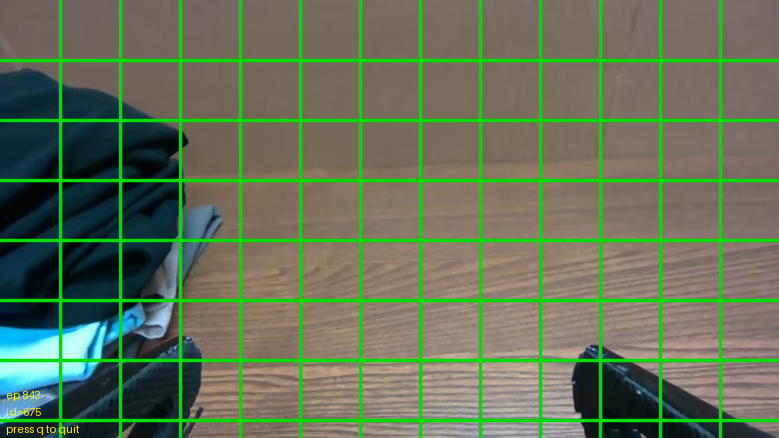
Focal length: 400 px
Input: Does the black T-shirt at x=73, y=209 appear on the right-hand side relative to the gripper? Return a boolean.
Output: false
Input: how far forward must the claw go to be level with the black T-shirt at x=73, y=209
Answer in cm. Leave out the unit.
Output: 18.4
